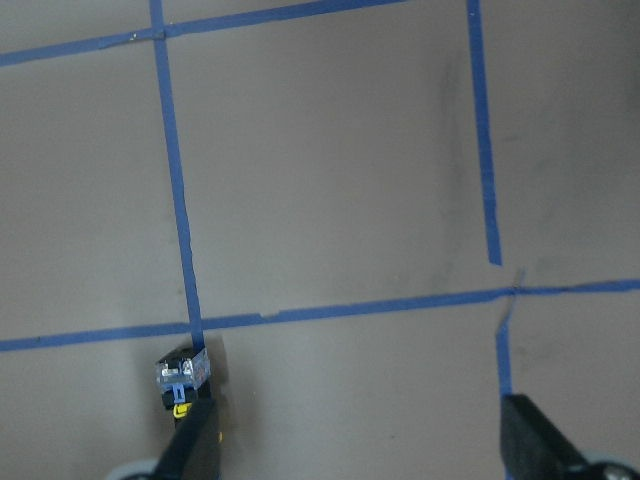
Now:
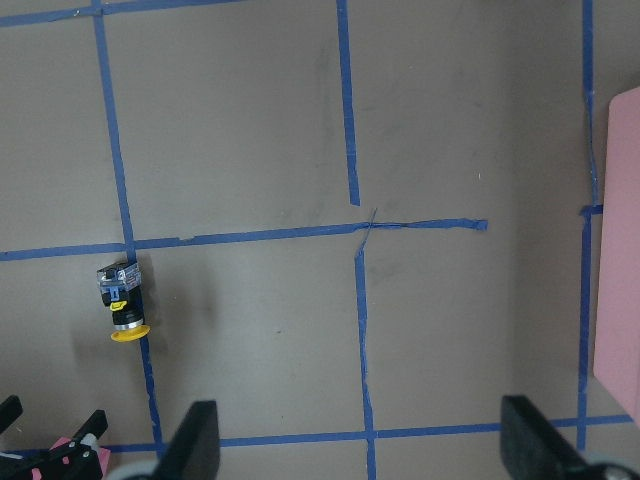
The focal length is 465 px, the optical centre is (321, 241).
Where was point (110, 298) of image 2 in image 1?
[173, 399]
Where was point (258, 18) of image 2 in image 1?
[362, 30]
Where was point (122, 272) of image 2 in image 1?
[189, 364]
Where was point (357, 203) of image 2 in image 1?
[498, 262]
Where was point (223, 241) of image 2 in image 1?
[318, 317]
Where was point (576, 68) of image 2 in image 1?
out of view
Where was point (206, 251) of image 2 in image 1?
[295, 331]
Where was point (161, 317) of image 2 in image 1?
[236, 420]
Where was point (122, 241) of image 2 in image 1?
[186, 320]
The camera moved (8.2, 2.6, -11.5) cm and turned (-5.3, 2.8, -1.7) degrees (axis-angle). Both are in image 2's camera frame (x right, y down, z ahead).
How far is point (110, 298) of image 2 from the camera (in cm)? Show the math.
Match in image 1: (173, 399)
Lens distortion: small
Corrected for the turn = (173, 399) rotated by (5.3, -2.8, 1.7) degrees = (148, 350)
Parallax in y = 350 - 298 = 52 px
Pixels from centre = 350 - 241 = 109 px
Depth = (focal length * move down - pixels from centre * move ahead) / parallax = (465 * 2.6 - 109 * (-11.5)) / 52 = (1209 - (-1253.5)) / 52 = 2462.5 / 52 = 47.4 cm
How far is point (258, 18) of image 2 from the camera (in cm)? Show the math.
Match in image 1: (362, 30)
Lens distortion: small
Corrected for the turn = (362, 30) rotated by (5.3, -2.8, 1.7) degrees = (348, -22)
Parallax in x = 348 - 258 = 90 px
Pixels from centre = 348 - 321 = 27 px
Depth = (focal length * move right - pixels from centre * move ahead) / parallax = (465 * 8.2 - 27 * (-11.5)) / 90 = (3813 - (-310.5)) / 90 = 4123.5 / 90 = 45.8 cm
